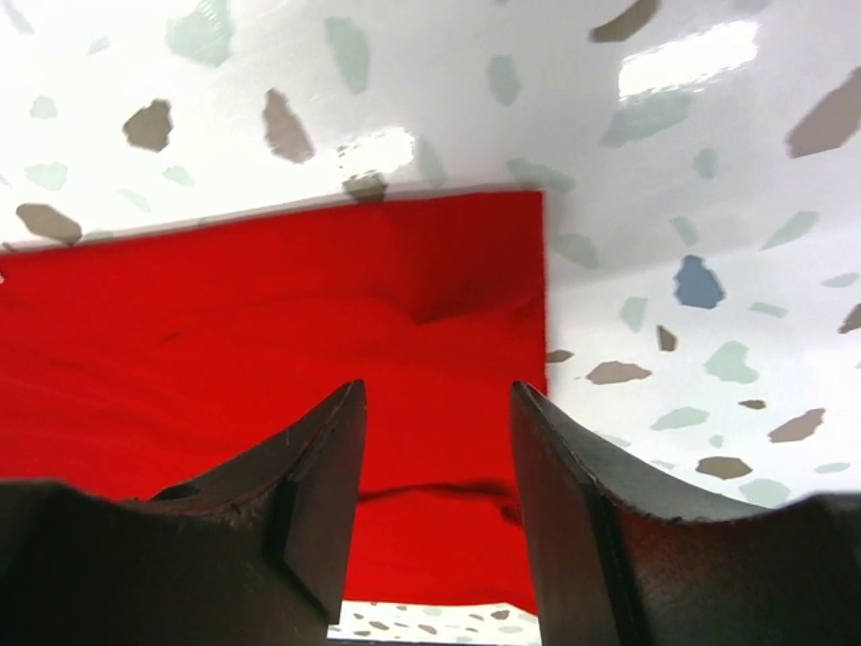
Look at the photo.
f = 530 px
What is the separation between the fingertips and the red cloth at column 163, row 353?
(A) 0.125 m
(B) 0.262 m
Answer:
A
